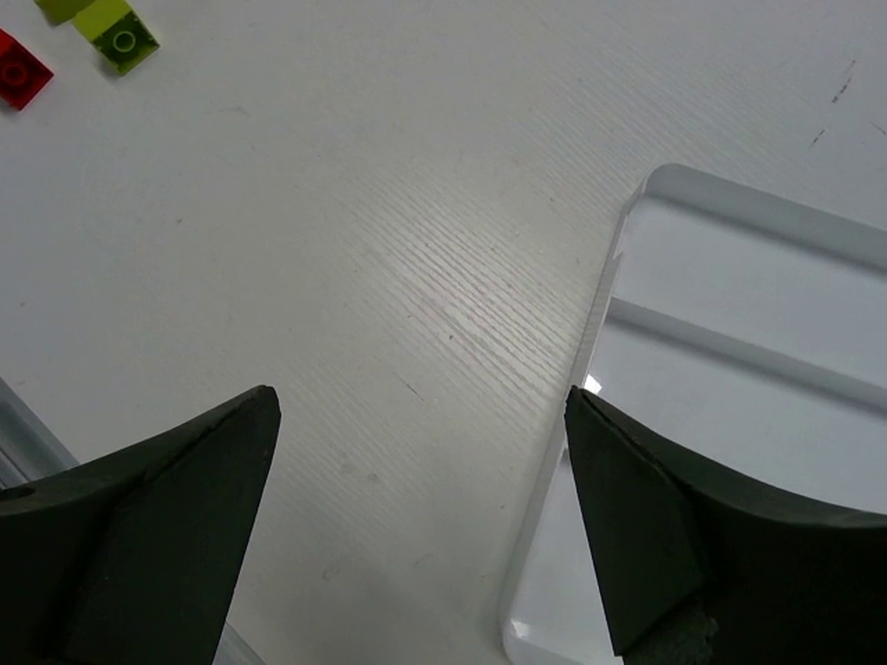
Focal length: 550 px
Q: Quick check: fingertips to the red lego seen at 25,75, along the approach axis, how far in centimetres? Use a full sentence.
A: Measured along the approach axis, the fingertips are short of the red lego seen at 25,75 by 24.7 cm.
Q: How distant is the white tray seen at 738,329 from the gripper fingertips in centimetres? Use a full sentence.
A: The Euclidean distance from the gripper fingertips to the white tray seen at 738,329 is 23.0 cm.
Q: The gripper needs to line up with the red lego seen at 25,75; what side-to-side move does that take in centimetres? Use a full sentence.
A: Lining my fingers up with the red lego seen at 25,75 takes a sideways move of 24.9 cm left.
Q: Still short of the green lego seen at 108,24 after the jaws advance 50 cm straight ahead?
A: nope
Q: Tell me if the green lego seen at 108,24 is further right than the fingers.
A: nope
